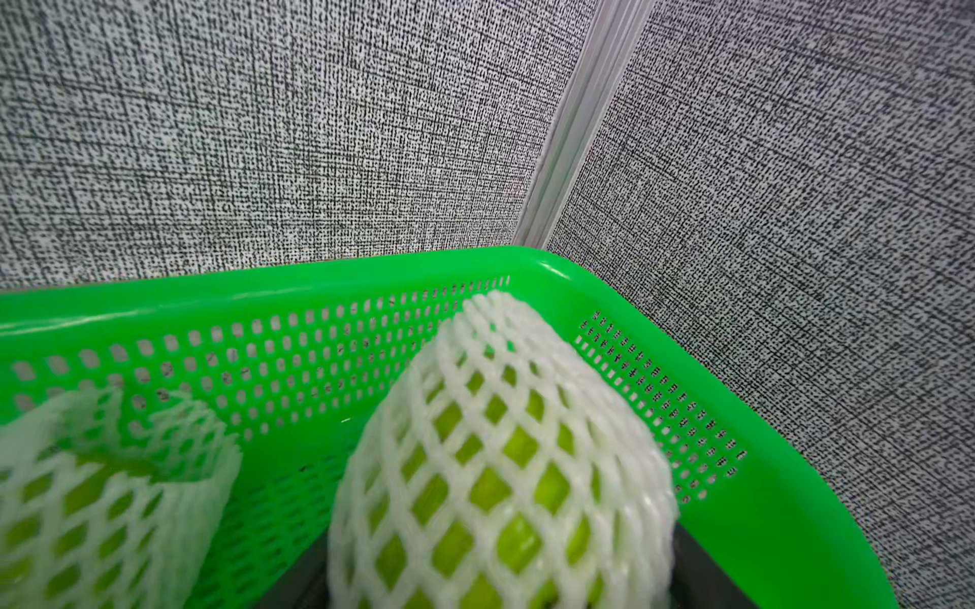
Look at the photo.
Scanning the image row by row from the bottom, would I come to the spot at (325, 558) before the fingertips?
Yes.
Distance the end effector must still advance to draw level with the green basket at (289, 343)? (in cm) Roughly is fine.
8 cm in the pointing direction.
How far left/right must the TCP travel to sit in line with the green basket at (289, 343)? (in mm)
From here, 105 mm to the left.
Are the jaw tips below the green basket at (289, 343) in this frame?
Yes.
